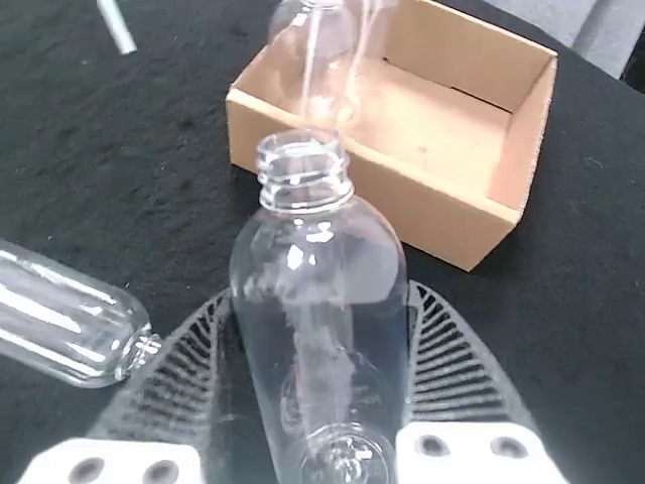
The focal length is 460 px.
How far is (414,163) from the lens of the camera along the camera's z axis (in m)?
0.29

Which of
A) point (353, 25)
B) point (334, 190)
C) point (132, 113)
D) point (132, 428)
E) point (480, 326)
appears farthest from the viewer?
point (132, 113)

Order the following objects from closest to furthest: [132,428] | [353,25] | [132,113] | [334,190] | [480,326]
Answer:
1. [132,428]
2. [334,190]
3. [353,25]
4. [480,326]
5. [132,113]

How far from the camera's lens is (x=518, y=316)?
0.24 metres

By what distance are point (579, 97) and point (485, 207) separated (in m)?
0.19

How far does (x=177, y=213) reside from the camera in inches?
9.74

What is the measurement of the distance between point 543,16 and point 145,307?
22.42 inches

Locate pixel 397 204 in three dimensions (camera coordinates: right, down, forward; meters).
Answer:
(0.043, -0.017, 0.244)

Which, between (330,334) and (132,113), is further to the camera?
(132,113)

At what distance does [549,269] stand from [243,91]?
0.639 feet

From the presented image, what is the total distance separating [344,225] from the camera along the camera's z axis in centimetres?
10.8

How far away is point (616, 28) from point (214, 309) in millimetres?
625

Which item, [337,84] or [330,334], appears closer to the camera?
[330,334]

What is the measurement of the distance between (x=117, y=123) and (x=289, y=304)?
0.22 meters

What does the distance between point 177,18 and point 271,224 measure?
28.3cm

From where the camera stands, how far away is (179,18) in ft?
1.08

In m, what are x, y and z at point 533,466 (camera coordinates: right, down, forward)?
(0.036, 0.038, 0.076)

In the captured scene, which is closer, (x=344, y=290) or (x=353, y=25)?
(x=344, y=290)

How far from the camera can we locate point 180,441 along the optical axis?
0.09 m

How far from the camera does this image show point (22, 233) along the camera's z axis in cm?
22.9

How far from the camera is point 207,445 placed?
8.6cm

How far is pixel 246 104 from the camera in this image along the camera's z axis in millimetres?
230

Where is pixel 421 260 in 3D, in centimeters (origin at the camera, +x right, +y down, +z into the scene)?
(5.9, 1.4, 25.5)
